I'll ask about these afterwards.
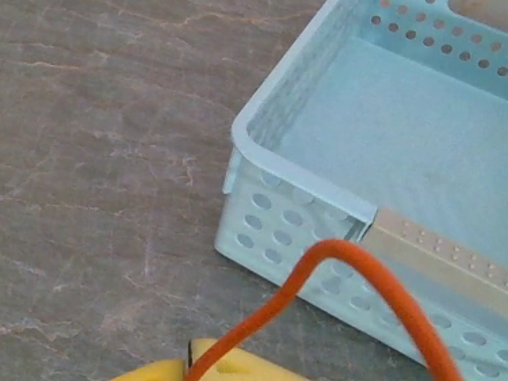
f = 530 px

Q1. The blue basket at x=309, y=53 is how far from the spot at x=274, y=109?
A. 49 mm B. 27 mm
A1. A

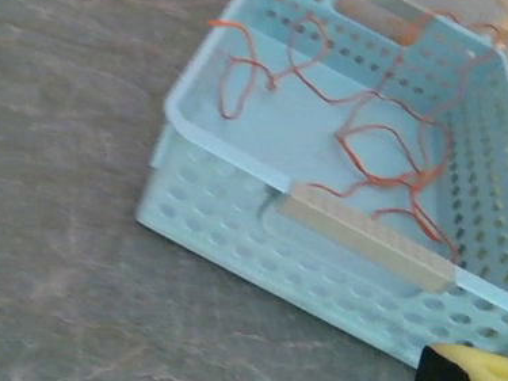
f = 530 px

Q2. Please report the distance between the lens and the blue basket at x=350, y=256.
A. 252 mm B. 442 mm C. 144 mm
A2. A

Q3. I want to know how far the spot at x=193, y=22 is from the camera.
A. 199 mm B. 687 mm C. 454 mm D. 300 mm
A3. C

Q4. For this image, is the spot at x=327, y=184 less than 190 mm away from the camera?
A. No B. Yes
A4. A

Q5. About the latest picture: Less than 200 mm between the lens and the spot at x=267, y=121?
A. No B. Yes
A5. A

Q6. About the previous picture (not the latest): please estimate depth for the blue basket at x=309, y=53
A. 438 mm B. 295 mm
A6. B

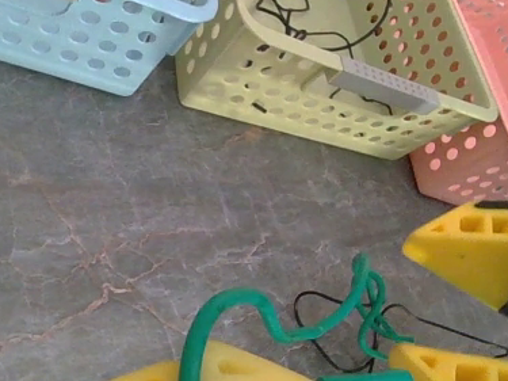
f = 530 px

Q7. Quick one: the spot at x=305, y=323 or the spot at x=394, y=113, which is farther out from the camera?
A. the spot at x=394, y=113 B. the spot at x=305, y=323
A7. A

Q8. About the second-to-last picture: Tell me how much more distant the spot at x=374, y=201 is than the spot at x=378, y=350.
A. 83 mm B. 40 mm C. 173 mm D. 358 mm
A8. A

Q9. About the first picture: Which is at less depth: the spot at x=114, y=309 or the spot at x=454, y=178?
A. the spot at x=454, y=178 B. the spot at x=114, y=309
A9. B

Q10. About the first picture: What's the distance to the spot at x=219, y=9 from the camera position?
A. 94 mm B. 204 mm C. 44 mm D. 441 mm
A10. D

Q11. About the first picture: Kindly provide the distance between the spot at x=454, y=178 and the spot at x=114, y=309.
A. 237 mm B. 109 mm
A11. A

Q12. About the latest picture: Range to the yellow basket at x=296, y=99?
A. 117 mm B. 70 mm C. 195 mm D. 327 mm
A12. D

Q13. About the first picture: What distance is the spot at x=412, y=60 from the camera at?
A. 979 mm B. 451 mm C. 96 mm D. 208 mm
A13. B

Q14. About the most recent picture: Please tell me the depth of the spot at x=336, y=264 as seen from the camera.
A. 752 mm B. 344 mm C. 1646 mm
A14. B

